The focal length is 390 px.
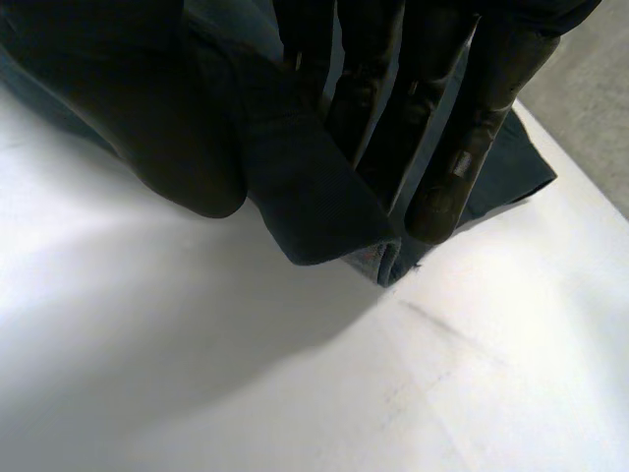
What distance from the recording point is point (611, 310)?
0.34 metres

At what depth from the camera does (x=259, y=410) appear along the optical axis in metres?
0.15

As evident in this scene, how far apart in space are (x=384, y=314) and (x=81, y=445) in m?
0.14

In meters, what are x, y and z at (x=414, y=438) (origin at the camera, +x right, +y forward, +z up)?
(0.046, 0.173, -0.092)

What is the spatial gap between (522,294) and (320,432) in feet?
0.66

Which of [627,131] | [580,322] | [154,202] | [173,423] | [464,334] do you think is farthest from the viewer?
[627,131]

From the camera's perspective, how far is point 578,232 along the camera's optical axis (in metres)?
0.41

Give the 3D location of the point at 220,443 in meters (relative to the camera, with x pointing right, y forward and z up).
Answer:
(-0.032, 0.135, -0.074)

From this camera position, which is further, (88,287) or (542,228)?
(542,228)

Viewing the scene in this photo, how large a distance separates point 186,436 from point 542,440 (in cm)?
19.3

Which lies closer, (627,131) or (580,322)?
(580,322)

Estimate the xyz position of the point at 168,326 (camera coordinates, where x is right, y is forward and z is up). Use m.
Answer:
(-0.055, 0.148, -0.036)

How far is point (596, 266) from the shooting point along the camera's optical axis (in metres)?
0.38

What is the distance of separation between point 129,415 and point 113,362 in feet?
0.06

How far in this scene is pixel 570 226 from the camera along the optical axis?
40.9cm

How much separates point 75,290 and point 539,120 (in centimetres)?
67.4

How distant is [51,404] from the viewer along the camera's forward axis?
0.396 ft

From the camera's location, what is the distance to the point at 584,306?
321mm

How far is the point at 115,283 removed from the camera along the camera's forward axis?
5.84 inches

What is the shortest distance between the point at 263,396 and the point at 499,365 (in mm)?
152

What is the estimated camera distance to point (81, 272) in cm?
14.5

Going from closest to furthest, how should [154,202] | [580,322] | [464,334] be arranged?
[154,202], [464,334], [580,322]

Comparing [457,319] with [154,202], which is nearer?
[154,202]
